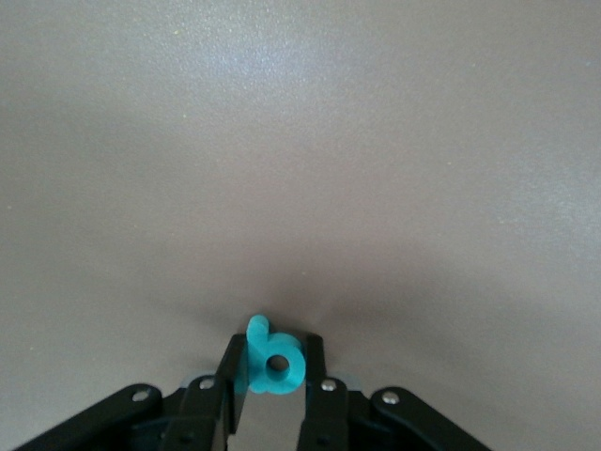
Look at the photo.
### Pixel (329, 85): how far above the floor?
0.0 cm

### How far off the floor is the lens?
14.8 cm

